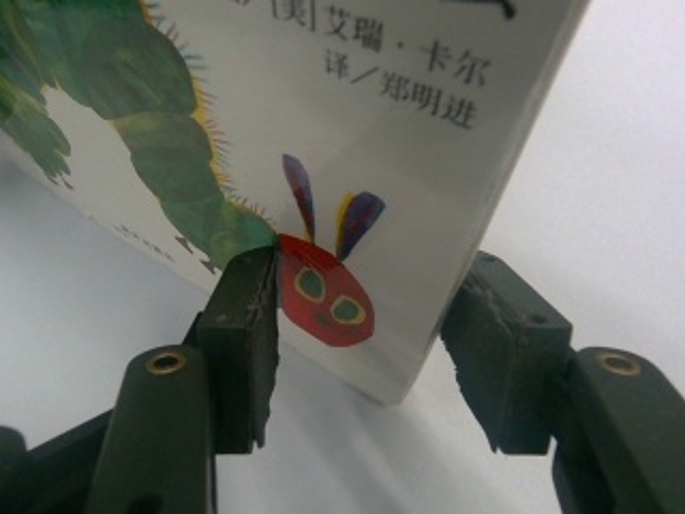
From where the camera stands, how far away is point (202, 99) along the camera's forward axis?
0.227ft

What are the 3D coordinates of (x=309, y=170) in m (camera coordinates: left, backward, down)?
(0.005, -0.068, -0.013)

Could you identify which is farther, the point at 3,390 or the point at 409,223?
the point at 3,390

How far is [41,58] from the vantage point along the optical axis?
98 mm

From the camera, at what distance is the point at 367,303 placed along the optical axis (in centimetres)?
8.5

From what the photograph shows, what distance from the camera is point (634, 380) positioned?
0.064 meters

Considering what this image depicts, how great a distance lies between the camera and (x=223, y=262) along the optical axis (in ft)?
0.371

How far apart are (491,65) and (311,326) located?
76mm

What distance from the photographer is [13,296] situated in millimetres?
152

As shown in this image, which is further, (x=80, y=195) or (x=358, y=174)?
(x=80, y=195)

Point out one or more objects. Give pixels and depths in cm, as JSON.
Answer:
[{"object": "cover", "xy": [349, 129], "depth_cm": 5.8}]

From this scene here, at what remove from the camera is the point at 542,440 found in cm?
7.6

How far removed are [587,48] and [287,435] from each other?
0.237 meters

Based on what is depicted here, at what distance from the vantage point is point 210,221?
97mm

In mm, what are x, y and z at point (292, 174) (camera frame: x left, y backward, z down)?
(8, -71, -13)

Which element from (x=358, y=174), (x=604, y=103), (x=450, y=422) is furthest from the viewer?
(x=604, y=103)

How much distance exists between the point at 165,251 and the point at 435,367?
92 mm

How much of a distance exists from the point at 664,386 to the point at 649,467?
0.67 inches
